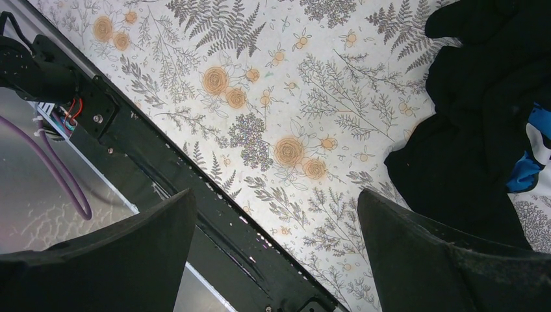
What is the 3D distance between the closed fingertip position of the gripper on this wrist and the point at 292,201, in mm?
243

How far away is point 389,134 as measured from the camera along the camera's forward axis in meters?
0.35

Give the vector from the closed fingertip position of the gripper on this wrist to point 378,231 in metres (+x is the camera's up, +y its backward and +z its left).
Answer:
(-0.012, 0.032, -0.043)

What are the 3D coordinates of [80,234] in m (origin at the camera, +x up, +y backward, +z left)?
(-0.133, -0.493, 0.351)

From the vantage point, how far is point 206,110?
0.41 m

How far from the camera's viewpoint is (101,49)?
17.57 inches

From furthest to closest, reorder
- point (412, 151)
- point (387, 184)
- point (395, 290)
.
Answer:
point (387, 184) → point (412, 151) → point (395, 290)

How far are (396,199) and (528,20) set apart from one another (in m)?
0.21

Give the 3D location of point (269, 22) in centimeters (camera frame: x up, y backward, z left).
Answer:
(18.2, -37.3, 1.2)

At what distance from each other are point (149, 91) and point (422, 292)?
446 mm

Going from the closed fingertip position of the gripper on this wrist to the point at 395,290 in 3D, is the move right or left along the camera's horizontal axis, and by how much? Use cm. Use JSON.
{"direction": "right", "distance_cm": 4.3}

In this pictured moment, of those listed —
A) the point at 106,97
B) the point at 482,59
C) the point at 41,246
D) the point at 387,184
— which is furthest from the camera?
the point at 41,246

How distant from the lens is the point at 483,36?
0.907 feet

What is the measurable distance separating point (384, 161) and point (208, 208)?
0.26 m

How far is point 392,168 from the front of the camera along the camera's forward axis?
1.110 feet

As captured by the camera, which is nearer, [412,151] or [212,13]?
[412,151]

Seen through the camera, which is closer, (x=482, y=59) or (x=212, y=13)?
(x=482, y=59)

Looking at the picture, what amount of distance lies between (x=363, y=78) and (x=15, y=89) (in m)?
0.47

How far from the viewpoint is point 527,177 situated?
28.9cm

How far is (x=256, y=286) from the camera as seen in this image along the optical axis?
0.41 meters

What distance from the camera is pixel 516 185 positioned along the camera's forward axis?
29.1 cm

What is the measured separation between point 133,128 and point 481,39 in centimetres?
46.9

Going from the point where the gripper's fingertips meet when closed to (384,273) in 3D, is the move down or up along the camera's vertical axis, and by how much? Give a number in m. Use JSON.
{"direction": "down", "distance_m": 0.028}

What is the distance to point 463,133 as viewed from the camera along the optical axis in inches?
11.22

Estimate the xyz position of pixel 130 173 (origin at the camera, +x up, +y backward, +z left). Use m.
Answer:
(-0.023, -0.449, 0.238)

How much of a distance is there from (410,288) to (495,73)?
274mm

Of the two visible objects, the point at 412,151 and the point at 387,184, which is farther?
the point at 387,184
